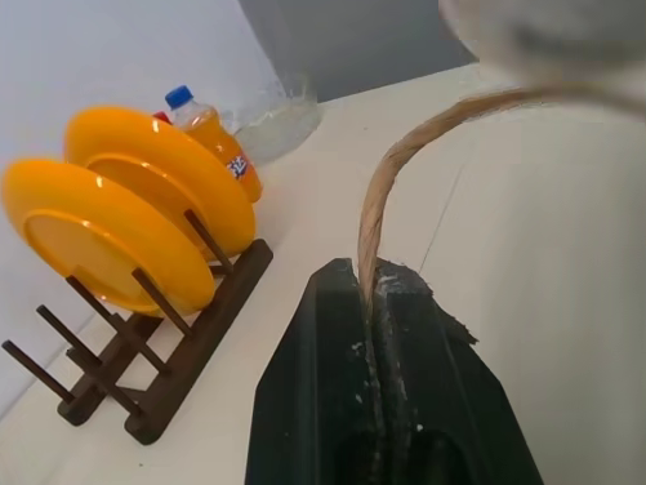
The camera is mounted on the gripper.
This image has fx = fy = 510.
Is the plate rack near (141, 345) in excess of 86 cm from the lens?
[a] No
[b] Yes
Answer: a
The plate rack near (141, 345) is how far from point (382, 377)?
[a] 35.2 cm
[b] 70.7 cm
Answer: a
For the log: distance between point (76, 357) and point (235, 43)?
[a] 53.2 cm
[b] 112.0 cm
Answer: a
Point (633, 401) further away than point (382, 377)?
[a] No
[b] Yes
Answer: b
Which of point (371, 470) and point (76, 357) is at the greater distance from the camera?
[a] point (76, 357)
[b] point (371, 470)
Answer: a
